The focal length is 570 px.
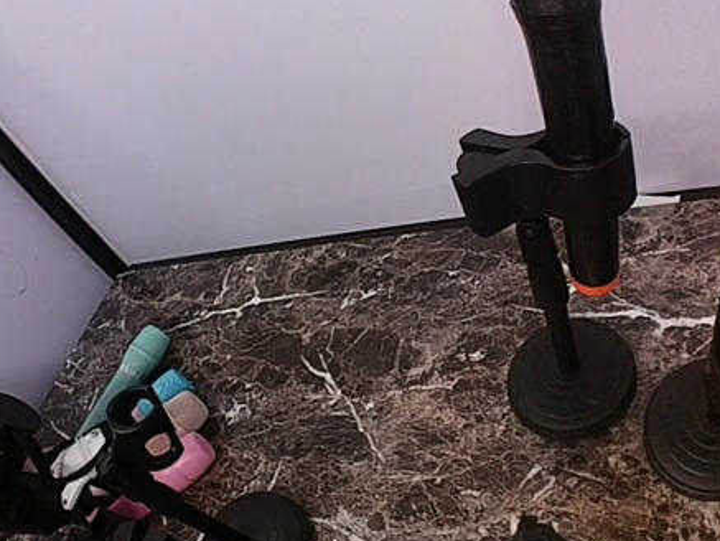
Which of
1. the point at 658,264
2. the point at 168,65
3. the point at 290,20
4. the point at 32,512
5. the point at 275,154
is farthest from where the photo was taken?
the point at 275,154

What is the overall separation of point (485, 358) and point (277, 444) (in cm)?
21.5

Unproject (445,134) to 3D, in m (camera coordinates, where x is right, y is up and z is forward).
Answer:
(0.091, 0.142, 0.577)

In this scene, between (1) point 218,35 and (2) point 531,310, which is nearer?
(2) point 531,310

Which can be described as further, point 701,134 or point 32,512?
point 701,134

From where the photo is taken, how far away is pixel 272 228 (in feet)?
2.516

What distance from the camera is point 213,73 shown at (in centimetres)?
59.0

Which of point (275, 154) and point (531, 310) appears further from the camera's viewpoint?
point (275, 154)

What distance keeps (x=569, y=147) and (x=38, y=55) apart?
665 millimetres

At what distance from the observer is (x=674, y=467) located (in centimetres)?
34.1

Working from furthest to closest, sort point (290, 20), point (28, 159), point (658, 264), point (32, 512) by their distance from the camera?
point (28, 159) > point (290, 20) > point (658, 264) > point (32, 512)

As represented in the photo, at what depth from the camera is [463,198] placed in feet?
0.991

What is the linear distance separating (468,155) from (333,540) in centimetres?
32.4

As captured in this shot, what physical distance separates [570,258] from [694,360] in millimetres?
167

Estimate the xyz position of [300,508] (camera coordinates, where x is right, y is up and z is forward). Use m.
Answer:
(-0.049, -0.209, 0.464)

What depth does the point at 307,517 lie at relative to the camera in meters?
0.457

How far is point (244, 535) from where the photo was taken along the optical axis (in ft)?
1.440

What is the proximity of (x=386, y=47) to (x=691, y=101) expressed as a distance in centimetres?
29.9

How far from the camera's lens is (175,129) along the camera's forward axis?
0.671 m

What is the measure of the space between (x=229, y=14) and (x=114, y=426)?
414 mm

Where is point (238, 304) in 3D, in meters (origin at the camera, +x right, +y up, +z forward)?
(-0.155, -0.043, 0.708)

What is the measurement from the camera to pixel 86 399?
2.346 feet

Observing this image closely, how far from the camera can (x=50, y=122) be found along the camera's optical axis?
71.6 cm
